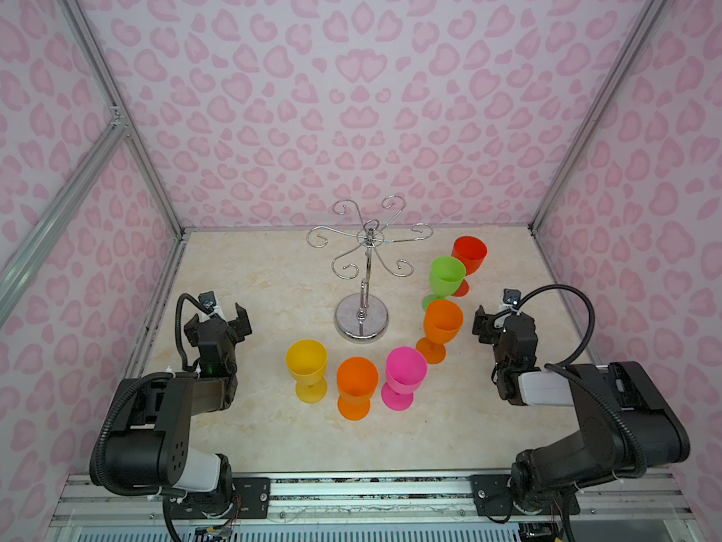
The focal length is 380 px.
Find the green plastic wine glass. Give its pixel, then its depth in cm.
(448, 274), 96.8 cm
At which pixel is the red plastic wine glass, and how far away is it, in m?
(472, 250), 0.957 m
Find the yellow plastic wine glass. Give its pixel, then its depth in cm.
(307, 360), 82.6 cm
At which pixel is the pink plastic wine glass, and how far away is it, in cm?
(406, 371), 78.5 cm
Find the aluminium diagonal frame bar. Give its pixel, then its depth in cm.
(116, 130), 89.9 cm
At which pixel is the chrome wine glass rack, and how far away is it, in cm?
(363, 317), 99.8 cm
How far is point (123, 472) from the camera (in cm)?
43.1
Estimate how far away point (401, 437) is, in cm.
82.6
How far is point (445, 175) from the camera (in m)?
1.119
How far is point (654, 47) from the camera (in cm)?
80.1
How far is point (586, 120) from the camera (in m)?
0.968
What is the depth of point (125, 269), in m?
0.994
